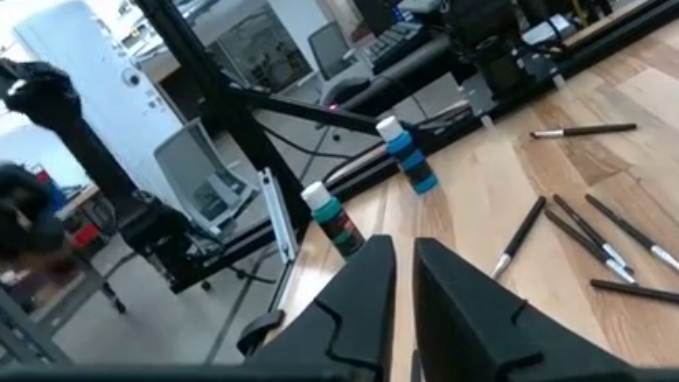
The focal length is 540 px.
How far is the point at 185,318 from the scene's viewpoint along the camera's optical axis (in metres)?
3.47

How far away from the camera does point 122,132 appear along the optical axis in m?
3.58

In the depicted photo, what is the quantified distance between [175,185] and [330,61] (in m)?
2.16

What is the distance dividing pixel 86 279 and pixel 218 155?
1.24 metres

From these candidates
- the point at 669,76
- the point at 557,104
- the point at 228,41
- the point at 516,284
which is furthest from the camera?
the point at 228,41

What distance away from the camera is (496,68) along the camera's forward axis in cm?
71.2

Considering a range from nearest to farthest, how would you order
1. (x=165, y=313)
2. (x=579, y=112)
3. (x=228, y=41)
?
(x=579, y=112) → (x=165, y=313) → (x=228, y=41)

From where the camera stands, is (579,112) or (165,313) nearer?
(579,112)

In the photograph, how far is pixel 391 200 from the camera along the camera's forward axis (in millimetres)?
719

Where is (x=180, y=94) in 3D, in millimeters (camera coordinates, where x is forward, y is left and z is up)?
(4415, 1305, 795)

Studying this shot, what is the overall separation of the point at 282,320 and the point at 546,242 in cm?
30.5

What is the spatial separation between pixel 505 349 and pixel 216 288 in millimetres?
3686

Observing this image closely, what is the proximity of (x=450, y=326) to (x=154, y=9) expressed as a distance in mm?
755

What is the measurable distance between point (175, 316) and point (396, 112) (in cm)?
292.0

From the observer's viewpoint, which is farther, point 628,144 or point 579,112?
point 579,112

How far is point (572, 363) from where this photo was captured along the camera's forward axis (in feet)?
0.20

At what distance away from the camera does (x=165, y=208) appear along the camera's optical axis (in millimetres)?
879

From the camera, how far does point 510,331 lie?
0.07 metres

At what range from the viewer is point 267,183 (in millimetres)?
811

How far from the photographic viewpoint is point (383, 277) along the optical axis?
0.09 meters

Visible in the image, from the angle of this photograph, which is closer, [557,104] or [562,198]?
[562,198]

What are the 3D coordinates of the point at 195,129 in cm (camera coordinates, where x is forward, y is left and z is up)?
(338.3, 90.4, 39.0)

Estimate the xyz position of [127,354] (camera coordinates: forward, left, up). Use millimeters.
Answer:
(3449, 1332, -1031)
